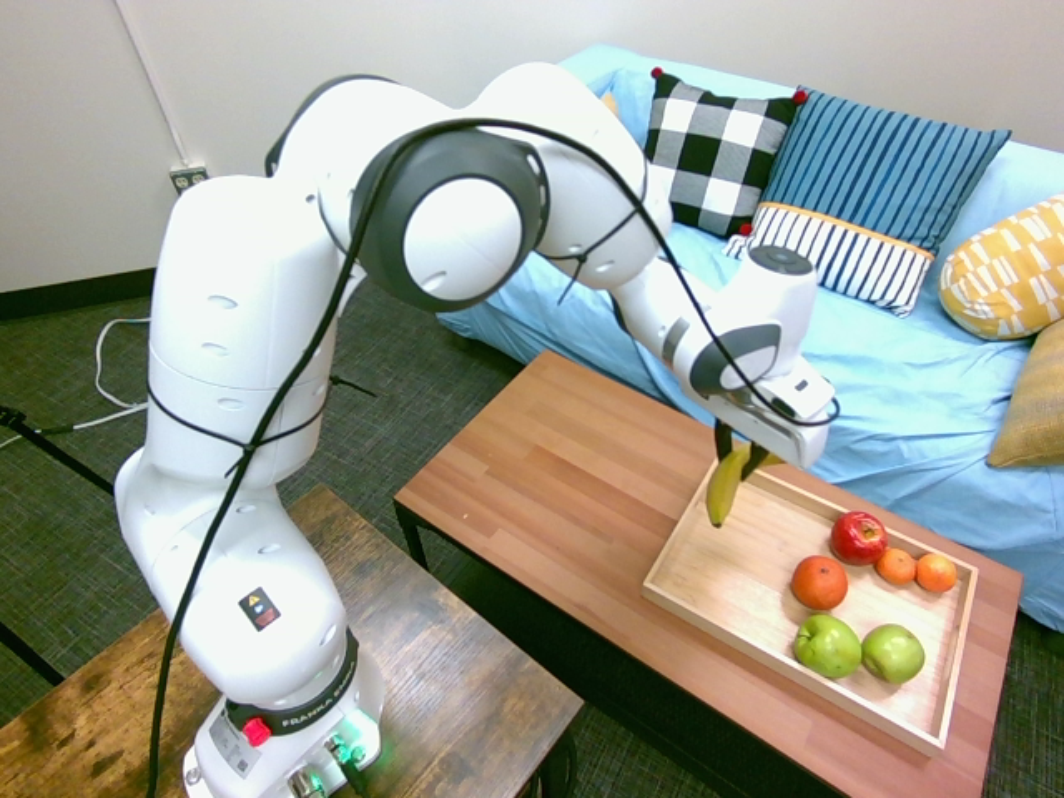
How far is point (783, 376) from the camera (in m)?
0.772
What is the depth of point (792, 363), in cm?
76.5
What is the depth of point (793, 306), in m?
0.700
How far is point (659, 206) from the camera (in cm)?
51.3
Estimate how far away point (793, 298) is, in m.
0.694
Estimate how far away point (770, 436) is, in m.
0.836
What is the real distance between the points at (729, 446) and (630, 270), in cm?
48.2
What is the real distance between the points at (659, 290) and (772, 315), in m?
0.122
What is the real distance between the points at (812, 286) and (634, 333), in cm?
19.3
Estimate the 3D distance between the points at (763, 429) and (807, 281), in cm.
21.6
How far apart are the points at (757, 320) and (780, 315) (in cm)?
3.0
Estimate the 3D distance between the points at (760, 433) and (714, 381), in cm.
19.3
